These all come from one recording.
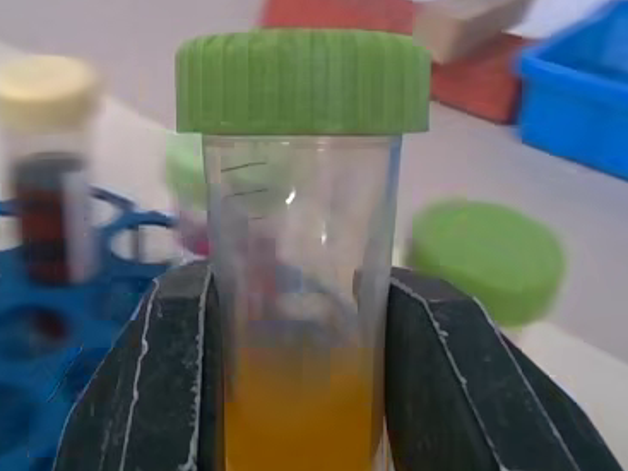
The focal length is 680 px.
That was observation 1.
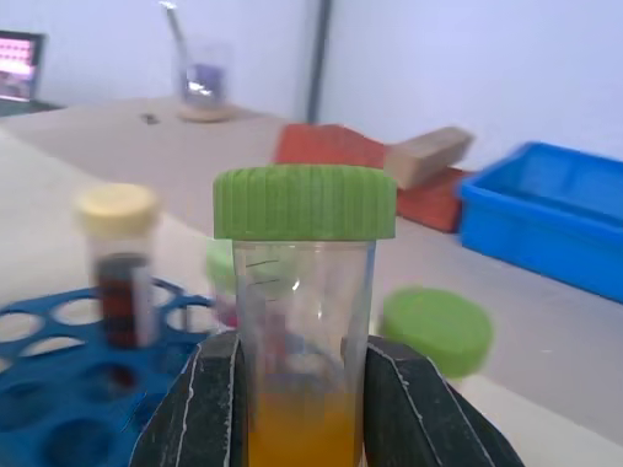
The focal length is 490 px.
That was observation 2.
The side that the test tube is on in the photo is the left.
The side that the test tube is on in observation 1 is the left.
